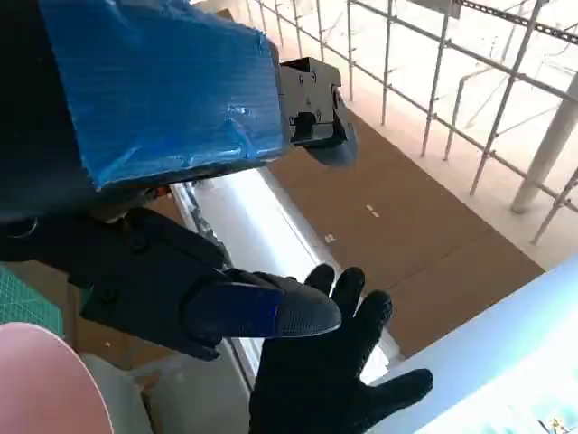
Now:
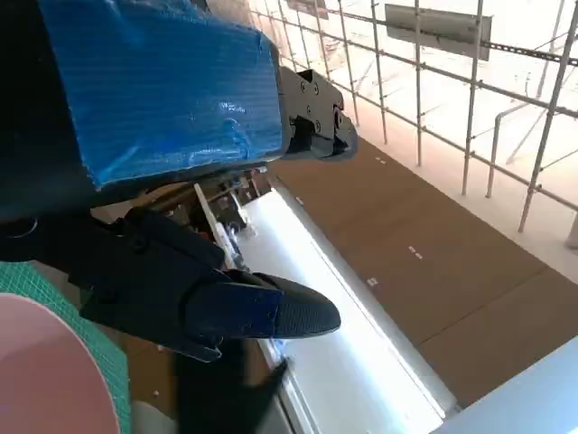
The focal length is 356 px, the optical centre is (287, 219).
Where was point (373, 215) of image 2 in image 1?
[334, 172]
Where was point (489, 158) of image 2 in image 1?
[449, 121]
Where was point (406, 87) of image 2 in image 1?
[376, 41]
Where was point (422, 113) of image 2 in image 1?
[389, 70]
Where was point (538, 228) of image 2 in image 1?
[487, 192]
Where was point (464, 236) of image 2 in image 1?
[420, 197]
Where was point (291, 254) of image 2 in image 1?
[250, 209]
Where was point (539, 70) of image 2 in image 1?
[506, 33]
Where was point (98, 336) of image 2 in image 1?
[25, 292]
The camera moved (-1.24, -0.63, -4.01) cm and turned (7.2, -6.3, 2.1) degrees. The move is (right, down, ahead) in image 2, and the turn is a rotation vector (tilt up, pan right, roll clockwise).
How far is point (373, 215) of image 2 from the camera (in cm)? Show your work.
In image 1: (334, 172)
Lens distortion: small
With the camera's turn undone = (334, 172) rotated by (-7.2, 6.3, -2.1) degrees = (373, 214)
Parallax in y = 214 - 215 = -1 px, too small to triangulate
Estimated depth: about 257.4 cm
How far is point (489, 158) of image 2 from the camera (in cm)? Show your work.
In image 1: (449, 121)
Lens distortion: small
With the camera's turn undone = (449, 121) rotated by (-7.2, 6.3, -2.1) degrees = (490, 157)
Parallax in x = 490 - 489 = 1 px, too small to triangulate
Estimated depth: about 279.1 cm
